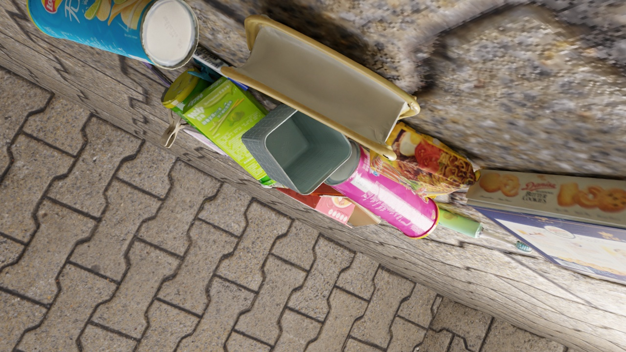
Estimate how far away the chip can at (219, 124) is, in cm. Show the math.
Opposite edges: (165, 94), (275, 183)
Actual span across the line of sight: about 21.9 cm
Span in the image = sqrt((275 - 165)^2 + (183 - 94)^2) = 141 px
Focal length: about 450 px
Distance from the camera = focal length * actual span / span in the image = 450 * 21.9 / 141 = 69.9 cm
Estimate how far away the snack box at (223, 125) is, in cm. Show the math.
Opposite edges: (185, 105), (275, 182)
Actual span across the line of sight: about 16.7 cm
Span in the image = sqrt((275 - 185)^2 + (182 - 105)^2) = 118 px
Distance from the camera = focal length * actual span / span in the image = 450 * 16.7 / 118 = 63.7 cm
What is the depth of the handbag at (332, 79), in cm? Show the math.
Opposite edges: (244, 22), (419, 112)
Actual span across the line of sight: about 18.8 cm
Span in the image = sqrt((419 - 244)^2 + (112 - 22)^2) = 197 px
Distance from the camera = focal length * actual span / span in the image = 450 * 18.8 / 197 = 42.9 cm
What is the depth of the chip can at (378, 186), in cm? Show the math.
Opposite edges: (342, 165), (436, 225)
Actual span across the line of sight: about 16.2 cm
Span in the image = sqrt((436 - 342)^2 + (225 - 165)^2) = 112 px
Distance from the camera = focal length * actual span / span in the image = 450 * 16.2 / 112 = 65.1 cm
